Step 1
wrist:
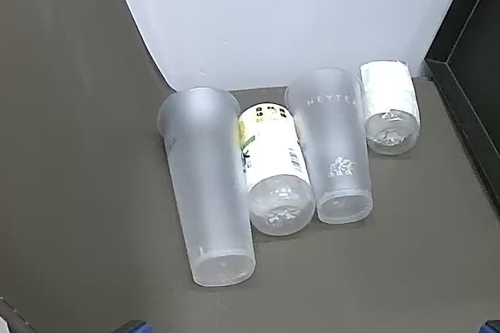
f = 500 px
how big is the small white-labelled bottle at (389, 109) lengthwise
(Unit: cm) 10.1cm.
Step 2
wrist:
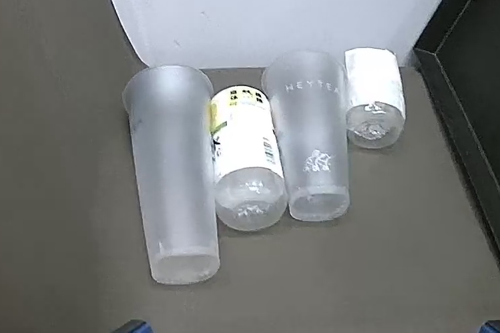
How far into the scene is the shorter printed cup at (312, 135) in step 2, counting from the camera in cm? 40.9cm.
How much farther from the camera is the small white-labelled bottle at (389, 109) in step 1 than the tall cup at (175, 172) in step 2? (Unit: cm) 11.1cm.
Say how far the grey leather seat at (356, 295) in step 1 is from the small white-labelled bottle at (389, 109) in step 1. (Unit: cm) 18.4cm.
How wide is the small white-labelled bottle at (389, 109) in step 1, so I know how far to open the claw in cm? 5.6cm.
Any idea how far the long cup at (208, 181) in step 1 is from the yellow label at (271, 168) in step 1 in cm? 5.6cm.
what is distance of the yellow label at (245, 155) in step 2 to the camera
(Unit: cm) 38.8cm.
